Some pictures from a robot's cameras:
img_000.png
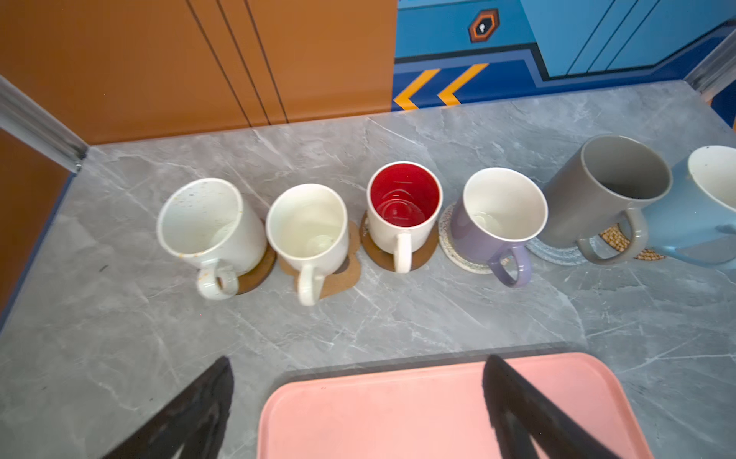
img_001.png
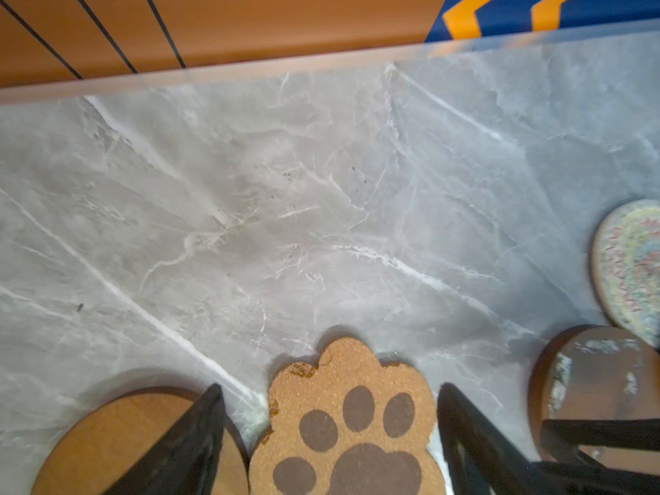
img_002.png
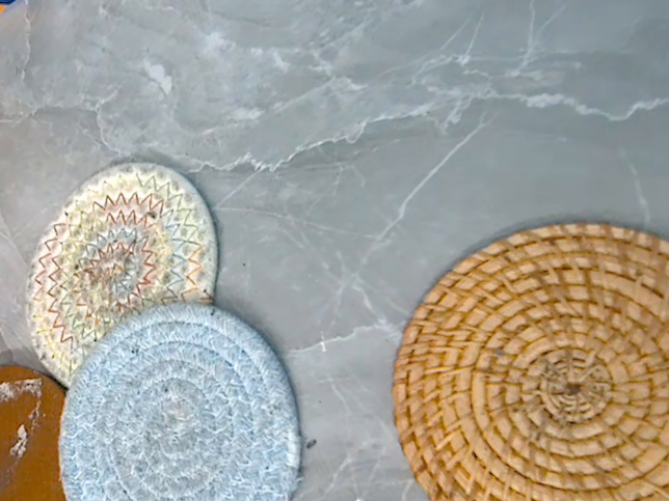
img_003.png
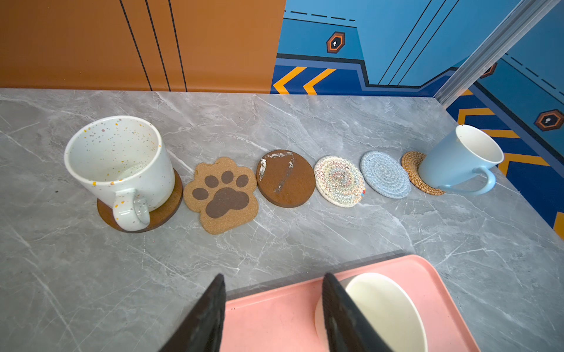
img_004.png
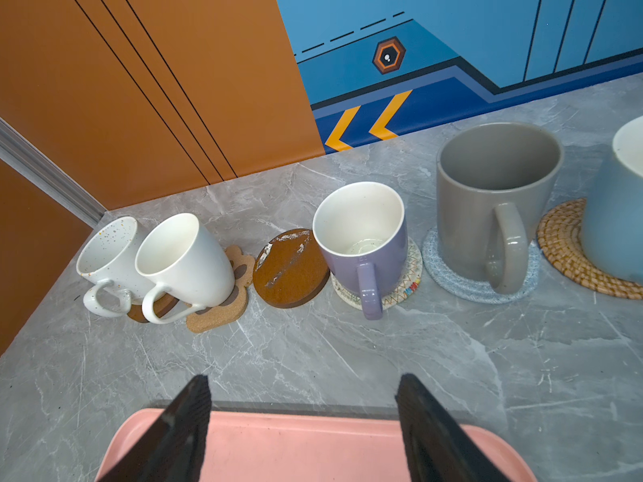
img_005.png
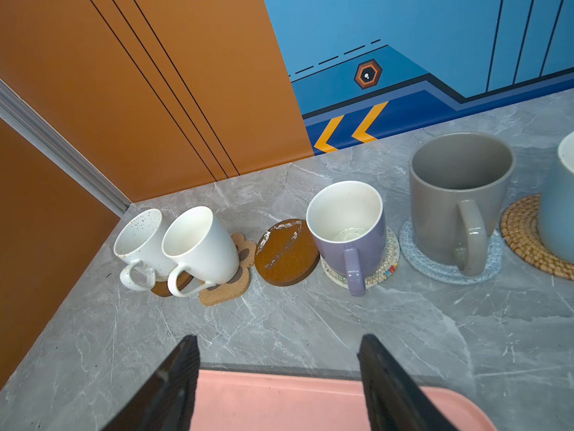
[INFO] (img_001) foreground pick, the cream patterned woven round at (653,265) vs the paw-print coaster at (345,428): The paw-print coaster.
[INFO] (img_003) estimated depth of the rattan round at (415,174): 42.9 cm.
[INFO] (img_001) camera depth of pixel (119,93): 18.4 cm.
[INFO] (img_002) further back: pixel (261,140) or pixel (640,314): Pixel (261,140).
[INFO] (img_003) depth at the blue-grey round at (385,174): 41.0 cm.
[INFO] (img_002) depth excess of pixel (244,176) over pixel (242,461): 4.6 cm.
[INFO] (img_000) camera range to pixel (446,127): 45.3 cm.
